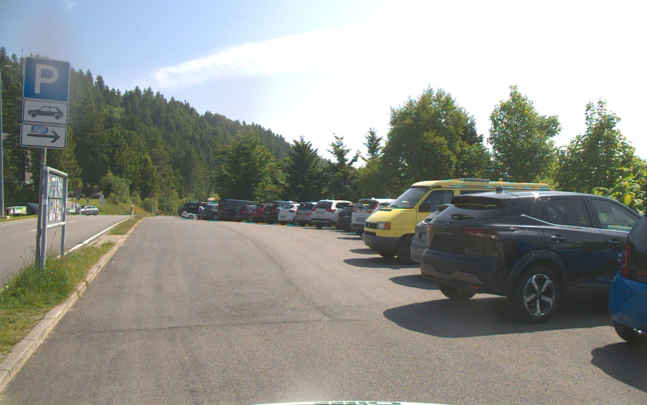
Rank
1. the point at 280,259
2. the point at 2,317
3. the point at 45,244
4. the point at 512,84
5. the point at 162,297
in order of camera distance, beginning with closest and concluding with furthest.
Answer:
1. the point at 2,317
2. the point at 162,297
3. the point at 280,259
4. the point at 45,244
5. the point at 512,84

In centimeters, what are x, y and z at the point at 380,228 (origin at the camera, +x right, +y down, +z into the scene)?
(123, 66, 1304)

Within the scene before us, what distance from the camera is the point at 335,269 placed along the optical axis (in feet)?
38.1

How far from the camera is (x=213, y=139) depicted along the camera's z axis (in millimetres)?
69034

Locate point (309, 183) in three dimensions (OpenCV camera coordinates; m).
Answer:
(-1.85, -1.40, 52.15)

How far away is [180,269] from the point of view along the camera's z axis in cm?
1175

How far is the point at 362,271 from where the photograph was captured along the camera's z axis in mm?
11211

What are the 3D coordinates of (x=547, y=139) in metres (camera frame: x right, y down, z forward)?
(13.66, -3.57, 34.03)

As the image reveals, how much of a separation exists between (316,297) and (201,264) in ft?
16.7

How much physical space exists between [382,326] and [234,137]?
57.2m

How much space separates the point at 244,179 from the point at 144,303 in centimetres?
5078

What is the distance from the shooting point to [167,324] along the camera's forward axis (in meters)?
6.62

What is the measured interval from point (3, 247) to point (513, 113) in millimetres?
27530

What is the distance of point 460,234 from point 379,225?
5.97m

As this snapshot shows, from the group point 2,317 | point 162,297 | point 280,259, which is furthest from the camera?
point 280,259

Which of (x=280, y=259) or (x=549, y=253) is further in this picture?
(x=280, y=259)

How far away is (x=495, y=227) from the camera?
6.66 meters

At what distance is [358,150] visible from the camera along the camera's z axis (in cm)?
5294

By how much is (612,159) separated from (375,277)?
1211 centimetres

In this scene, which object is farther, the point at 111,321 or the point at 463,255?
the point at 463,255

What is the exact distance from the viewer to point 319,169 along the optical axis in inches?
2163

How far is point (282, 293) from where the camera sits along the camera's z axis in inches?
340

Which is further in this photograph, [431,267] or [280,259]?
[280,259]
